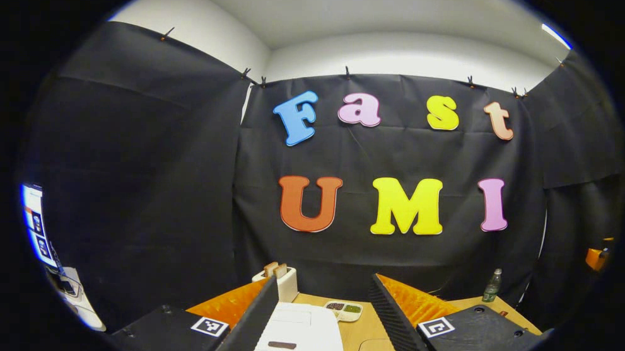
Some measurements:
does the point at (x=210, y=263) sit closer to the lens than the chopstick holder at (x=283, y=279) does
No.

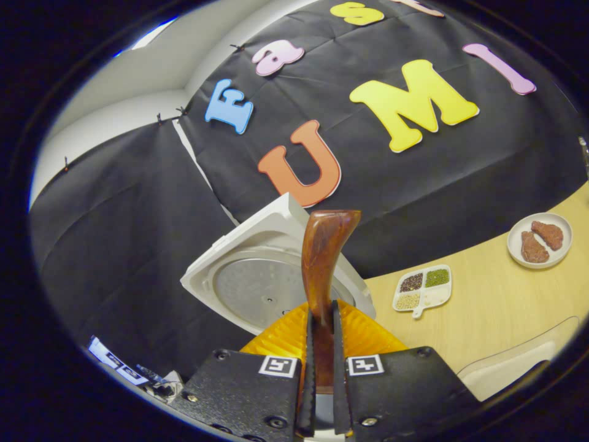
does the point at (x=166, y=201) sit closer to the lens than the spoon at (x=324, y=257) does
No.

